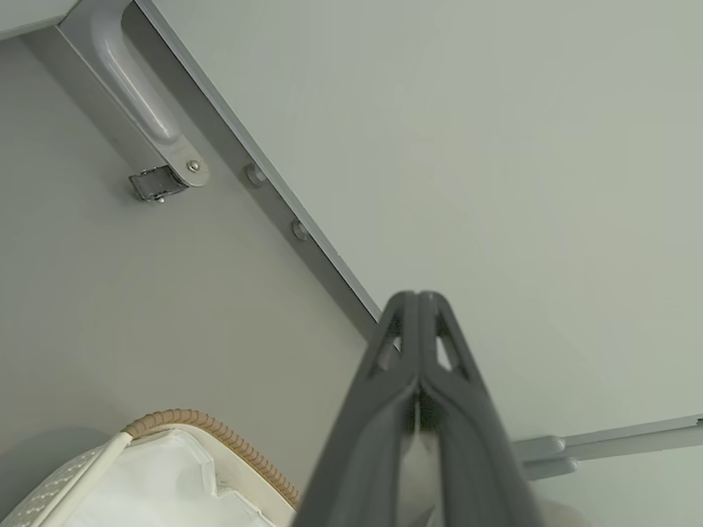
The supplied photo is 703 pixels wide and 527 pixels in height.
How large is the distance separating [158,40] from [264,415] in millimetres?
514

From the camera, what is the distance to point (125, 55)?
53.9 centimetres

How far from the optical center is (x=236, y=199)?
2.459 ft

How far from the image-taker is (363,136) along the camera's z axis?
2.091 feet

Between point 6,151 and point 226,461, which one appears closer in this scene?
point 226,461

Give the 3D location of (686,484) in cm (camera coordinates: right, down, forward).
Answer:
(62.8, 41.7, 83.7)

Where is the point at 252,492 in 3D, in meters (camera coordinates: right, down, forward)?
(-0.091, 0.212, 0.458)

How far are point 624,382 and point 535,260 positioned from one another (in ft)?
0.92

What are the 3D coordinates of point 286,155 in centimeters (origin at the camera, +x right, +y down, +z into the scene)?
(-8.5, -14.7, 68.8)

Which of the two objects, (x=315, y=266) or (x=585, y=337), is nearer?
(x=585, y=337)

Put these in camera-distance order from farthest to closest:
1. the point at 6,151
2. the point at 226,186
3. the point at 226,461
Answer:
1. the point at 226,186
2. the point at 6,151
3. the point at 226,461

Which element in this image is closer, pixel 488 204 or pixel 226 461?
pixel 226 461

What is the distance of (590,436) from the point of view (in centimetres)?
83.9

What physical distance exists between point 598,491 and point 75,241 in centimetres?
98.9

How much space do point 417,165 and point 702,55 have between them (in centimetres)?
33.1

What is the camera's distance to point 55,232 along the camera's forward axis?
0.53 meters

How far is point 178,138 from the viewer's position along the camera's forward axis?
59.6cm

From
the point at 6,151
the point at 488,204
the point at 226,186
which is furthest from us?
the point at 226,186

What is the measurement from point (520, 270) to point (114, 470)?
536 millimetres

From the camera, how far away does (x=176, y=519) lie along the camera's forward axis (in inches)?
17.82

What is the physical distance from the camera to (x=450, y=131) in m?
0.60

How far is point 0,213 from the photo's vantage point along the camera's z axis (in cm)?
49.5

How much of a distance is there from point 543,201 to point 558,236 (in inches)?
2.28
